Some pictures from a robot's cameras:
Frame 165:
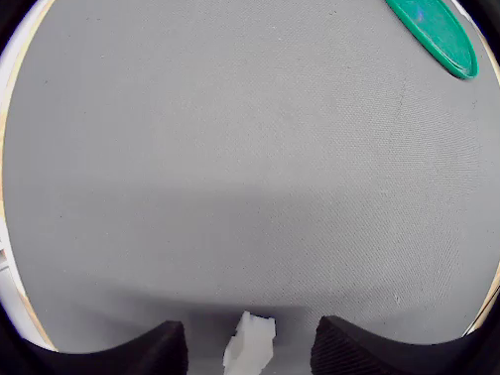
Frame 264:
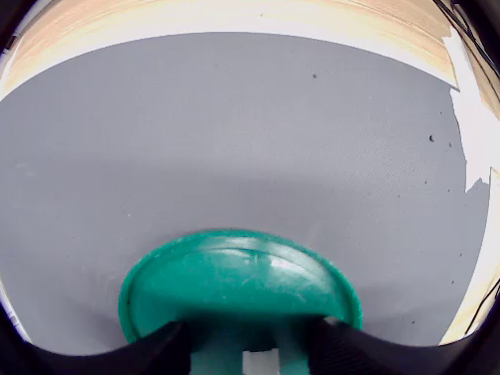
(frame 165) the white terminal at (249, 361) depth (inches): 2.8
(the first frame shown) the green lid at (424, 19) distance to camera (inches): 2.9
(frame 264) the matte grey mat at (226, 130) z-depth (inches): 3.2
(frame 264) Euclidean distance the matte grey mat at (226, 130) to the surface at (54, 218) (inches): 3.2
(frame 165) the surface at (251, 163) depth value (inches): 3.5
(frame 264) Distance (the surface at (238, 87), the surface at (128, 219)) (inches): 2.1
